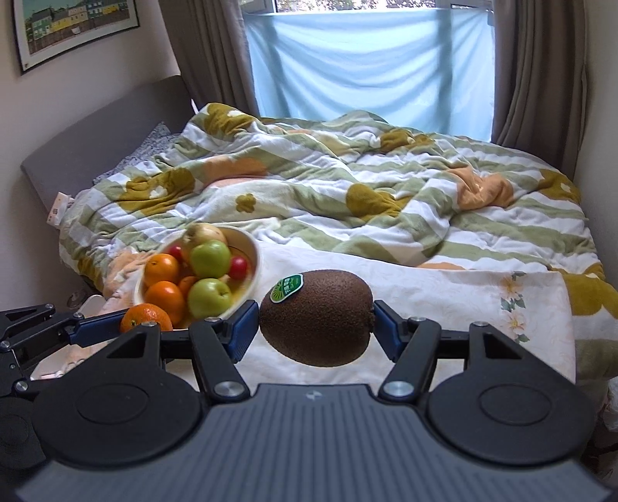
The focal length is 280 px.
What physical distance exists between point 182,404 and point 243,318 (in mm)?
64

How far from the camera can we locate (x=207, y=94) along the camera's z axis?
1449 millimetres

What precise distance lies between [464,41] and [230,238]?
135.1 cm

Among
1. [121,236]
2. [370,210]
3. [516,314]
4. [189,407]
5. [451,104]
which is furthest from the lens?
[451,104]

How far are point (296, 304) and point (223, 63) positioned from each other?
1.597 m

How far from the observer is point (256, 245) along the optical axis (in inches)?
15.34

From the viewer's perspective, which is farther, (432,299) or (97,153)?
(97,153)

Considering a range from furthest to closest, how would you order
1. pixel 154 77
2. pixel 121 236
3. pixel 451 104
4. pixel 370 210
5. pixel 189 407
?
pixel 154 77, pixel 451 104, pixel 121 236, pixel 370 210, pixel 189 407

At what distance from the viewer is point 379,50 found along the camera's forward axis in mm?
1169

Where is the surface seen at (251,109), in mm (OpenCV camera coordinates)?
(-341, -713, 1480)

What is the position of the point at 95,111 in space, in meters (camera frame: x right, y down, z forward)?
(-1.041, -0.601, 0.989)

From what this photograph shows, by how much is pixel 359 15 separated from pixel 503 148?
0.911 metres

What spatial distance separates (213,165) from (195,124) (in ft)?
1.073

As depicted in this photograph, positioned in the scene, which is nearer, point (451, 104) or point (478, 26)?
point (478, 26)

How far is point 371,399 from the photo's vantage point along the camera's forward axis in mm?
54

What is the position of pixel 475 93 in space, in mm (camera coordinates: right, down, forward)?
(799, -703, 1117)

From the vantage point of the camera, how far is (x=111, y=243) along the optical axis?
0.829 meters

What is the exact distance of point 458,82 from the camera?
111.7 centimetres

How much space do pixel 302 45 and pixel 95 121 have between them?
112.5 cm

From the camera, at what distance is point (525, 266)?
48.1 cm

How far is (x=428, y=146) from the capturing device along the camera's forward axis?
3.124ft

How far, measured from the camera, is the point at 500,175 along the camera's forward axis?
0.761 meters

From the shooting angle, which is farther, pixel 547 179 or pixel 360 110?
pixel 360 110
